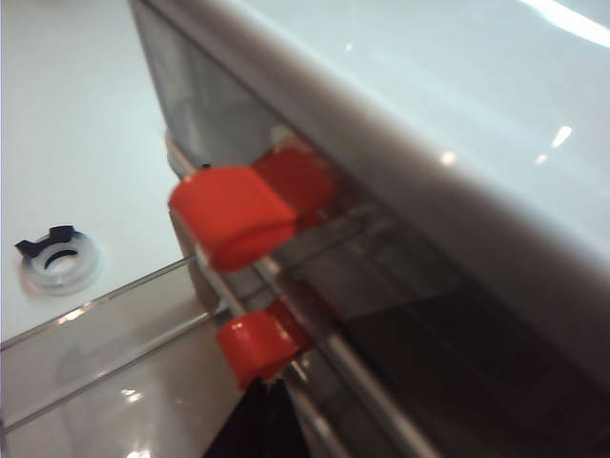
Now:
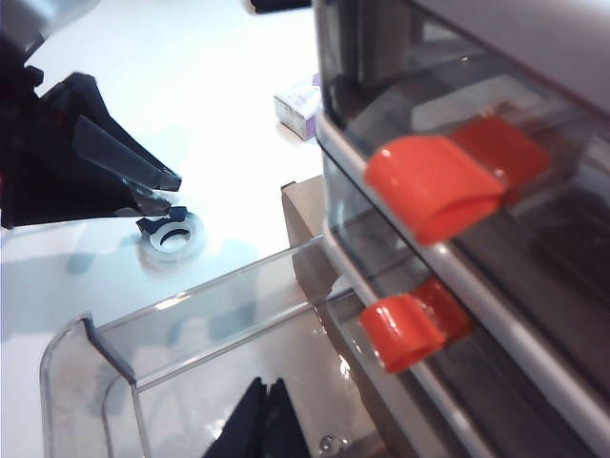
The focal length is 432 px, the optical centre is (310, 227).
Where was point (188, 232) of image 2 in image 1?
[76, 253]
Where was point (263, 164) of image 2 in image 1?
[159, 178]
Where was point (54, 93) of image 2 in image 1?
out of view
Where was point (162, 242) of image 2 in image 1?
[47, 265]
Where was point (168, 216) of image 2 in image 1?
[52, 236]
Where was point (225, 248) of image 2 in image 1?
[118, 267]
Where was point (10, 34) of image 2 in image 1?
moved
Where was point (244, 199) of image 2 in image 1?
[139, 215]
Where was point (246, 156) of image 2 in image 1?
[140, 170]
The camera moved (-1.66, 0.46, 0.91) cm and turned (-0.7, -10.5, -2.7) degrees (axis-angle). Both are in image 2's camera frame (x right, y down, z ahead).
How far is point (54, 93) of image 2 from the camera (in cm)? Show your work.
Same point in image 1: out of view, so can't triangulate
Estimated depth ≈ 25.9 cm
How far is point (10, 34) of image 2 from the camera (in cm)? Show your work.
Same point in image 1: it moved, so can't triangulate
Estimated depth ≈ 19.4 cm
